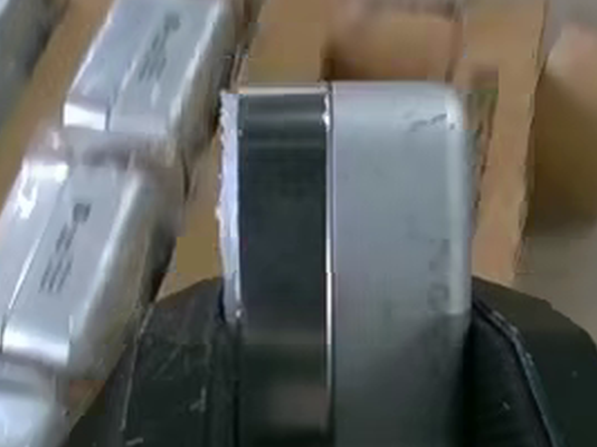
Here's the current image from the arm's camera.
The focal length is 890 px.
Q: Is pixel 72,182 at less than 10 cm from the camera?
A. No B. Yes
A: A.
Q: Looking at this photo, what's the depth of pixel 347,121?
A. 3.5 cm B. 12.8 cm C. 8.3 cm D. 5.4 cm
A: C.
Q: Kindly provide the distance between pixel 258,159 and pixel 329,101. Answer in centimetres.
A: 0.9 cm
